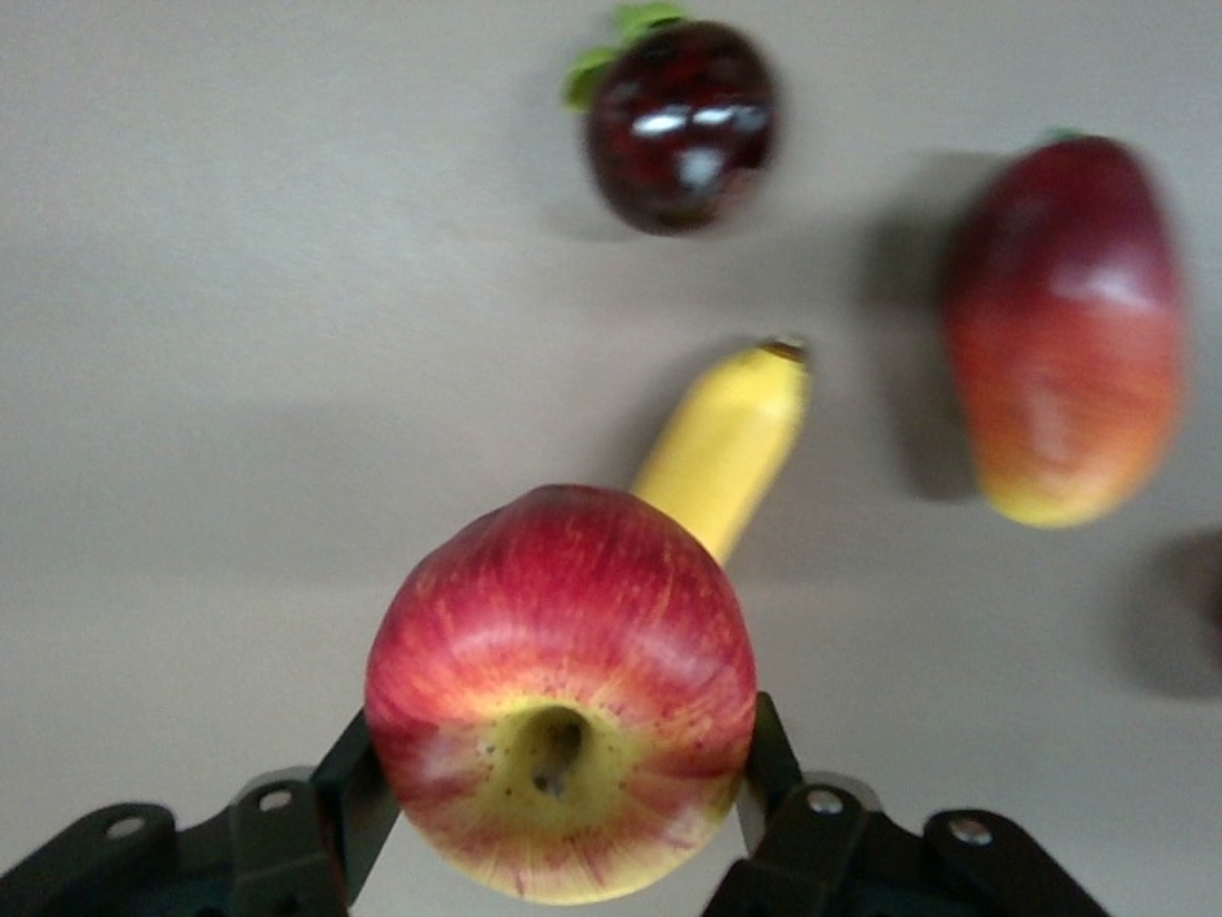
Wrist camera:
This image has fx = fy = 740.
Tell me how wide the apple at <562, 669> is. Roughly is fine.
For the apple at <562, 669>, the width is 0.07 metres.
